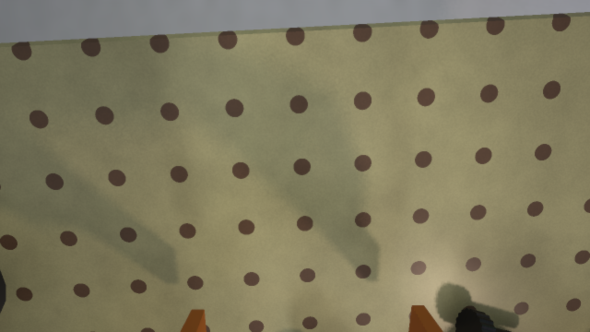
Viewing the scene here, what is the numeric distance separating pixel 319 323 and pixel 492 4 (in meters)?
0.857

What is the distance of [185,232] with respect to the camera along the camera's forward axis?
5.72 inches

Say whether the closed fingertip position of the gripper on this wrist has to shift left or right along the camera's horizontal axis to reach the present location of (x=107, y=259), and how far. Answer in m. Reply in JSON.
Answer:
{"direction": "left", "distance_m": 0.098}

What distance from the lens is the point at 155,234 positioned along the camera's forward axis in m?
0.145

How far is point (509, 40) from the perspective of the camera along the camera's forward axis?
129 millimetres

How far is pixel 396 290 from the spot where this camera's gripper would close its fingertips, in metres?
0.051

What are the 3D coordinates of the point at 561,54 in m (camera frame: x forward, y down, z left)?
(0.131, -0.048, -0.116)

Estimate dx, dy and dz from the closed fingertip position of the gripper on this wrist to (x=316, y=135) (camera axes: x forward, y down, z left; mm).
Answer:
(1, -85, -4)

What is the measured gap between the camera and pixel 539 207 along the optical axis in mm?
148

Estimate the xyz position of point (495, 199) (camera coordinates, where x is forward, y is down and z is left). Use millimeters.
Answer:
(146, 16, -97)

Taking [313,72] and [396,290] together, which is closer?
[313,72]

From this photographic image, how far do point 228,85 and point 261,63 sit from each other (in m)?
0.017

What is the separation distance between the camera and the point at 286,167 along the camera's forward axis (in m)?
0.139

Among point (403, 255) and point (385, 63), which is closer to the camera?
point (385, 63)

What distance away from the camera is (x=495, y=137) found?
0.139m

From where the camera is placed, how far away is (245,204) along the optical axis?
143 mm

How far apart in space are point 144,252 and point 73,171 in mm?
49

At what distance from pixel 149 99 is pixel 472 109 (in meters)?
0.142

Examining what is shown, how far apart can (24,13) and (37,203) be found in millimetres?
829

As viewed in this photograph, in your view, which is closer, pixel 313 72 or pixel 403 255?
pixel 313 72

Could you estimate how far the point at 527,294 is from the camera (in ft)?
0.522

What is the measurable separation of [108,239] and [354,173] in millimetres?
121

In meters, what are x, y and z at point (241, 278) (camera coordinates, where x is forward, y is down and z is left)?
(0.152, 0.056, 0.027)

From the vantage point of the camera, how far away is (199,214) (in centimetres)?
14.3
